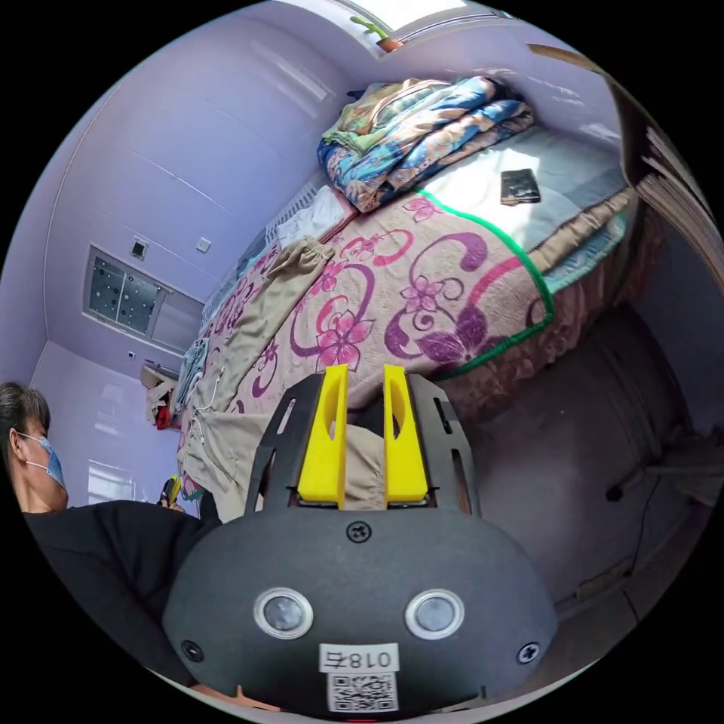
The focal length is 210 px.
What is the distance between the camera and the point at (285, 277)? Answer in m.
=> Approximately 0.628 m.
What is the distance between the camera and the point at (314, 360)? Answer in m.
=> Approximately 0.417 m.
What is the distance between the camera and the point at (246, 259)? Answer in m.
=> Approximately 1.210 m.
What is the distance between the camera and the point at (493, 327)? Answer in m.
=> Approximately 0.277 m.
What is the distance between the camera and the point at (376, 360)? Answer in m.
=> Approximately 0.339 m.
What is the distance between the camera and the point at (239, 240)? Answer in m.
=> Approximately 1.321 m.
